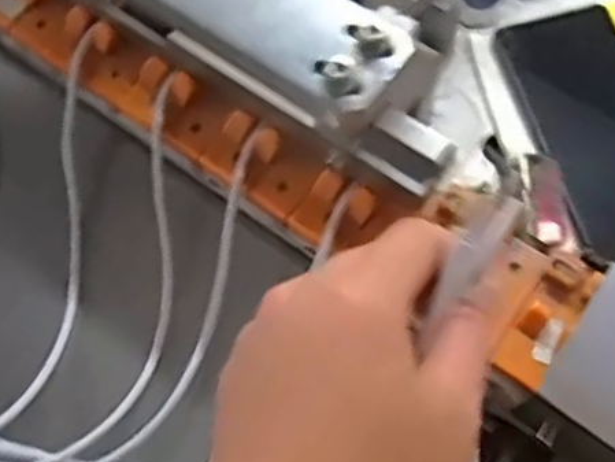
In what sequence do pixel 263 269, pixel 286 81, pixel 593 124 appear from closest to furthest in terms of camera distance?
pixel 286 81, pixel 263 269, pixel 593 124

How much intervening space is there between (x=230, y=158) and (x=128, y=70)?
71 mm

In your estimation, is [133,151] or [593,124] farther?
[593,124]

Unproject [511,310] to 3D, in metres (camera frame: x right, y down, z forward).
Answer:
(0.082, 0.032, 0.344)

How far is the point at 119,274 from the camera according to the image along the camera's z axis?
1.249ft

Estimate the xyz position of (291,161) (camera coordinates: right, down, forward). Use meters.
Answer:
(-0.007, -0.032, 0.380)

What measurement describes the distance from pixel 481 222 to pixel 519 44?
0.711 ft

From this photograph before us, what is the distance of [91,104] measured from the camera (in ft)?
1.351

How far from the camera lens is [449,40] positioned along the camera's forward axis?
546 millimetres

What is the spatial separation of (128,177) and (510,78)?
25.9 centimetres

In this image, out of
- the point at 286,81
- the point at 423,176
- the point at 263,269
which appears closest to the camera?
the point at 286,81

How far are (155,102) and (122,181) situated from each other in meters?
0.041

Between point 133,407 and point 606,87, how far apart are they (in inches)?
13.55

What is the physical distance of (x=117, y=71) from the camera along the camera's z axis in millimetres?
405

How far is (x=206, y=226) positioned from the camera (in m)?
0.384

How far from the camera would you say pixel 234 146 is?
382mm

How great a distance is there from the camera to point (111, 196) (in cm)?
39.6

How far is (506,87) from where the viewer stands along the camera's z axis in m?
0.528

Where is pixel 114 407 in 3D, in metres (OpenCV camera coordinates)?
(-0.078, 0.071, 0.350)

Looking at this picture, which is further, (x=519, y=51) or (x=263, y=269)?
(x=519, y=51)

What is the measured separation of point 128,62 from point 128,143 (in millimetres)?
39

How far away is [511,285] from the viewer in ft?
1.147

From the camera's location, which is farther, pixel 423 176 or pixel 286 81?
pixel 423 176
